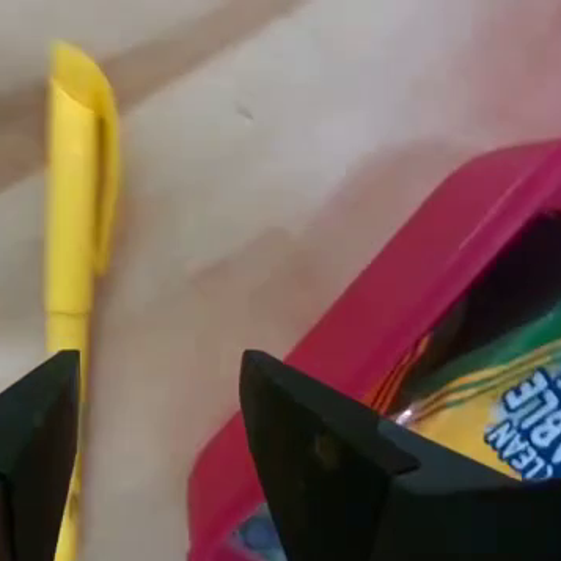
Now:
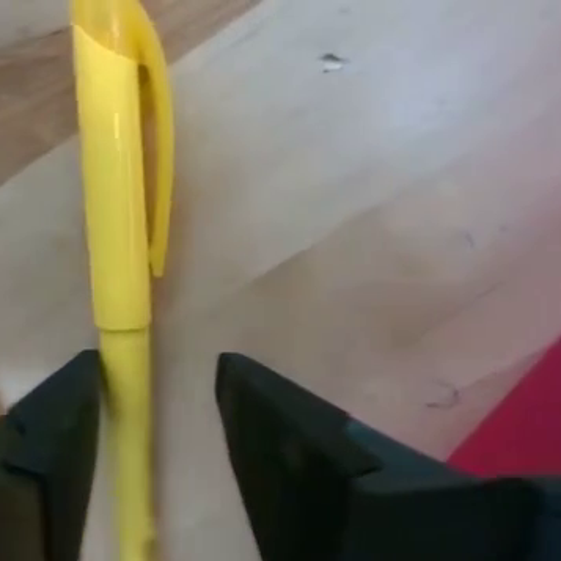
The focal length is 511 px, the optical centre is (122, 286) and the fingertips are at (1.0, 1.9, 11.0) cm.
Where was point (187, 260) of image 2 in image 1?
[129, 263]
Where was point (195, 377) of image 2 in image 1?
[129, 357]
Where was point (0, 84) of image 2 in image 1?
out of view
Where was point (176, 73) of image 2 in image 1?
[130, 119]
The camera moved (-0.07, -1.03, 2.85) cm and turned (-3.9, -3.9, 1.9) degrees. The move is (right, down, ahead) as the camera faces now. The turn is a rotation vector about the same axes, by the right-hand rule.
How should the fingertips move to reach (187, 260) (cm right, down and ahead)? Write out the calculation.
In image 1: (129, 263)
Lens distortion: small
Corrected for the turn = (129, 263) rotated by (3.9, 3.9, -1.9) degrees = (163, 227)
Disparity in y = 227 − 260 = -33 px
Pixels from centre = 227 − 286 = -59 px
Depth = (focal length × move down − pixels from centre × move ahead) ÷ disparity = (511 × (-1.03) − (-59) × 2.85) ÷ (-33) = (-526.33 − (-168.15)) ÷ (-33) = -358.18 ÷ (-33) = 10.9 cm
Right of the camera = (x − centre x) × depth ÷ focal length = (187 − 122) × 10.9 ÷ 511 = 1.4 cm
Down from the camera = (y − centre y) × depth ÷ focal length = (260 − 286) × 10.9 ÷ 511 = -0.6 cm
Offset = (right, down, depth) − fingertips = (1.4, -0.6, 10.9) − (1.0, 1.9, 11.0) = (0.4, -2.5, -0.1) cm
Between the fingers? no
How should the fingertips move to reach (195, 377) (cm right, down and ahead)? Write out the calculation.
In image 1: (129, 357)
Lens distortion: small
Corrected for the turn = (129, 357) rotated by (3.9, 3.9, -1.9) degrees = (165, 321)
Disparity in y = 321 − 377 = -56 px
Pixels from centre = 321 − 286 = 35 px
Depth = (focal length × move down − pixels from centre × move ahead) ÷ disparity = (511 × (-1.03) − 35 × 2.85) ÷ (-56) = (-526.33 − 99.75) ÷ (-56) = -626.08 ÷ (-56) = 11.2 cm
Right of the camera = (x − centre x) × depth ÷ focal length = (195 − 122) × 11.2 ÷ 511 = 1.6 cm
Down from the camera = (y − centre y) × depth ÷ focal length = (377 − 286) × 11.2 ÷ 511 = 2.0 cm
Offset = (right, down, depth) − fingertips = (1.6, 2.0, 11.2) − (1.0, 1.9, 11.0) = (0.6, 0.1, 0.2) cm
Between the fingers? yes
